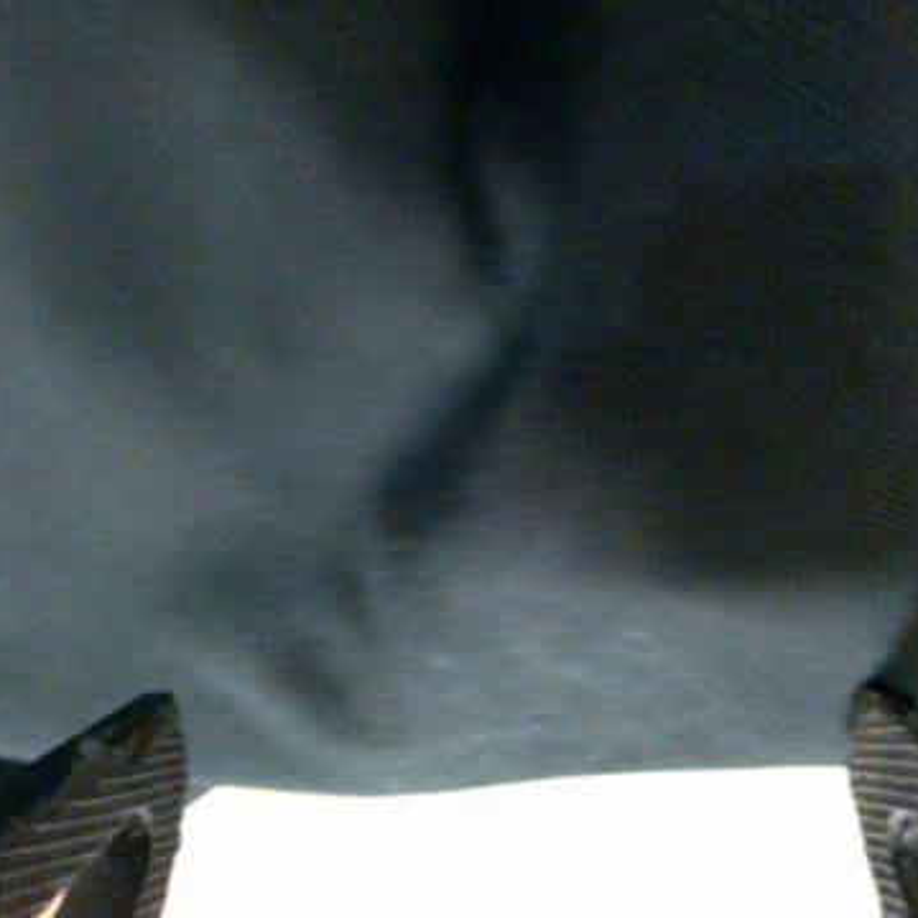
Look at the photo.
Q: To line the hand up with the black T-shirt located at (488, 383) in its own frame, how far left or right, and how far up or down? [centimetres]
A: left by 0.3; up by 3.8
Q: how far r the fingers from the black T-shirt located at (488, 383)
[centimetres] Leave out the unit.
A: 4.3
